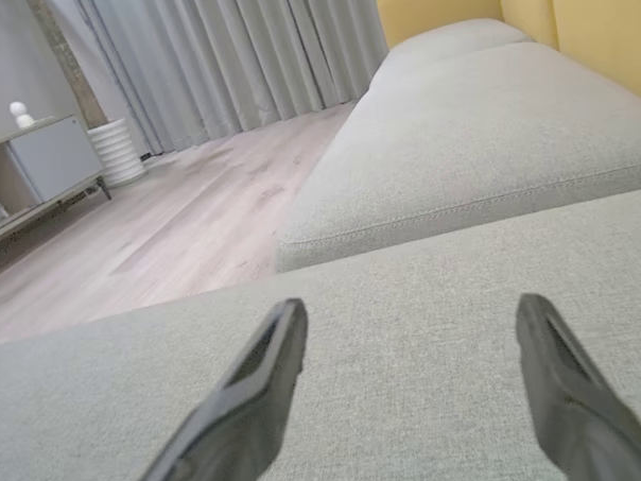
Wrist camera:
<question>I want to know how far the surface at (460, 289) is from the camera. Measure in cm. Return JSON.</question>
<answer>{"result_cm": 33.7}</answer>
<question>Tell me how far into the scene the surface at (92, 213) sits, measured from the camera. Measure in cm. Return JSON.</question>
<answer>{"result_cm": 297.3}</answer>
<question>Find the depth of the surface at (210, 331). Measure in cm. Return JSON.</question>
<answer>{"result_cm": 41.2}</answer>
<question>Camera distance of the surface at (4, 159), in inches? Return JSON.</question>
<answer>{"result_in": 104.5}</answer>
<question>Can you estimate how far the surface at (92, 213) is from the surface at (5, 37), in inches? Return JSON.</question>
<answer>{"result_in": 45.5}</answer>
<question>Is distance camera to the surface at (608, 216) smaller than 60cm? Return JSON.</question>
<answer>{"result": true}</answer>
